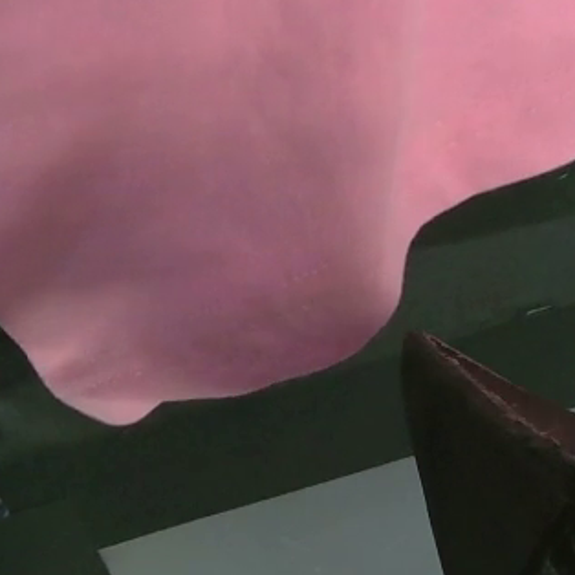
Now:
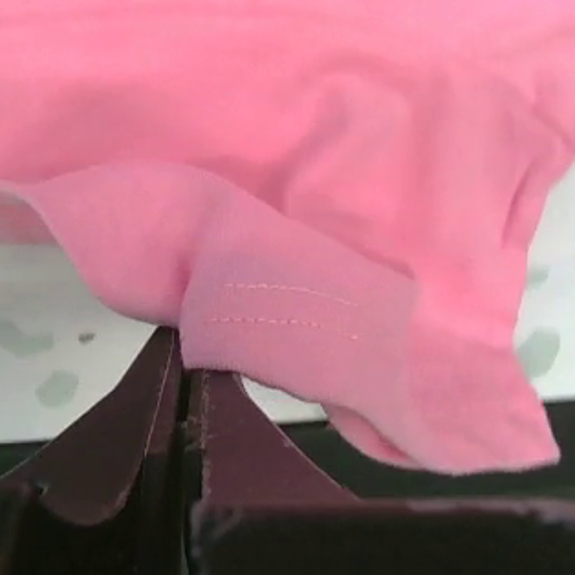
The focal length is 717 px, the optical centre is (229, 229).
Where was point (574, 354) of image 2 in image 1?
out of view
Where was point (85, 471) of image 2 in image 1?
on the gripper
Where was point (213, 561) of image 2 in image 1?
on the gripper
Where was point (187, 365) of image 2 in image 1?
on the gripper
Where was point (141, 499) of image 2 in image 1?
on the gripper
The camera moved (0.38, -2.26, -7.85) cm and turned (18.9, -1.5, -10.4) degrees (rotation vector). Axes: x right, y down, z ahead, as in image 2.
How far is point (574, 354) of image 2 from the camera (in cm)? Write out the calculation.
In image 1: out of view, so can't triangulate
Estimated depth ≈ 24.1 cm
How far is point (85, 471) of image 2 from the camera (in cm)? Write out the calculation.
In image 1: it moves with the camera, so can't triangulate
Estimated depth ≈ 7.8 cm
